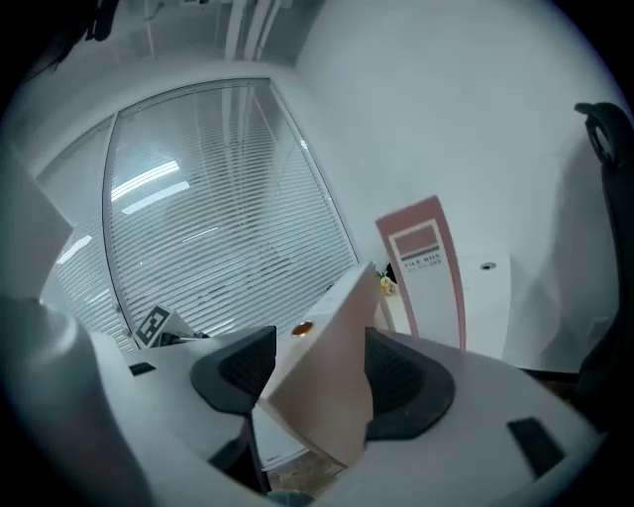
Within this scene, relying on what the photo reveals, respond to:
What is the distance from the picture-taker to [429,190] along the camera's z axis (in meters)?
0.573

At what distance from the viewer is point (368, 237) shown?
81.1 cm

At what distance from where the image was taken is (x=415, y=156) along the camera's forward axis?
0.556 m

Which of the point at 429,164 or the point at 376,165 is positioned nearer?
the point at 429,164

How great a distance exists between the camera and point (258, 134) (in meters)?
0.667

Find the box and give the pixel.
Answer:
(425, 266)

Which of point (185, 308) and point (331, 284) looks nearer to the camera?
point (185, 308)

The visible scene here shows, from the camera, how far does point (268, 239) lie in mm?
630

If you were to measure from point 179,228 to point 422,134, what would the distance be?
110.3 cm

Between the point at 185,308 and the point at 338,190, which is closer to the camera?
the point at 185,308

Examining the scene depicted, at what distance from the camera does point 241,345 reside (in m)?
0.062

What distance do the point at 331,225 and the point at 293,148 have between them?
0.506 meters

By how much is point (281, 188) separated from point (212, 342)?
2.422 ft

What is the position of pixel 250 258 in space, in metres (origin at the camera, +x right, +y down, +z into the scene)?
(-0.281, 0.022, 0.585)

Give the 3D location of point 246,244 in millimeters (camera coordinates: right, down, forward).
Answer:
(-299, -40, 585)

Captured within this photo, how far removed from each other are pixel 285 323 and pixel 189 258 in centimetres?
47.1

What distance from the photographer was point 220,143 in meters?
0.572

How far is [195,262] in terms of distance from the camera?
486 millimetres
